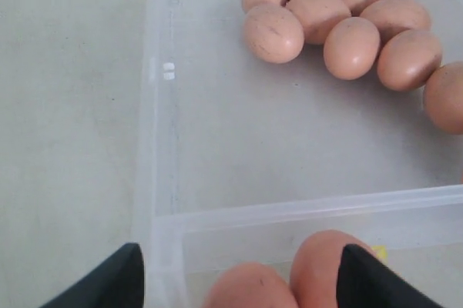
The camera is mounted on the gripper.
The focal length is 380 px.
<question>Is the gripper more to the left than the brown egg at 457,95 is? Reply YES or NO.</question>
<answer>YES.</answer>
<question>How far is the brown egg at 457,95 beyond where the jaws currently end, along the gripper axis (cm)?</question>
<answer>13.8</answer>
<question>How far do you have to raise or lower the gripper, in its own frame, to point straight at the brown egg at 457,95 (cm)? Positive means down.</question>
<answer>-3.1</answer>
